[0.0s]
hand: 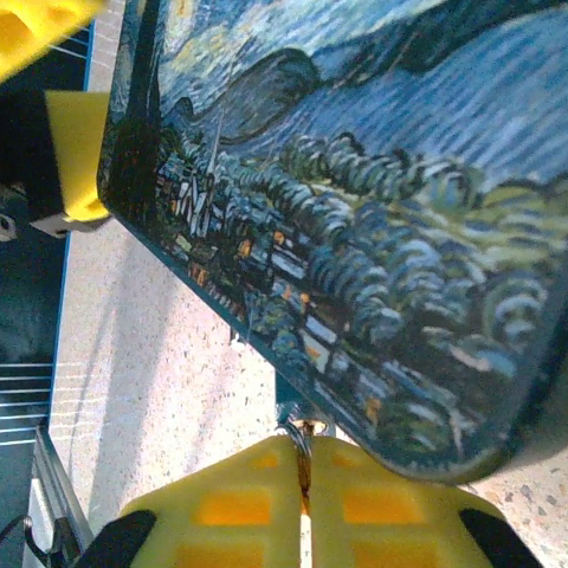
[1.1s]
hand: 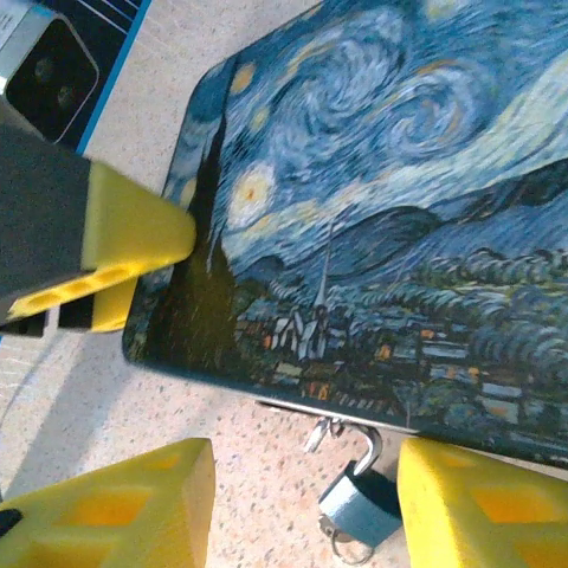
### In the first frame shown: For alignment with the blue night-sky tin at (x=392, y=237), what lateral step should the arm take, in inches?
For the blue night-sky tin at (x=392, y=237): 0.4 inches right.

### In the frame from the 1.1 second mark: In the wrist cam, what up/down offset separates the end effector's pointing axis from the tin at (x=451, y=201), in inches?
About 1.8 inches up.

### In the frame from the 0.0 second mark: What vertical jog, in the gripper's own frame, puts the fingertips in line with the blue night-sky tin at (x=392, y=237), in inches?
Just 2.2 inches up.

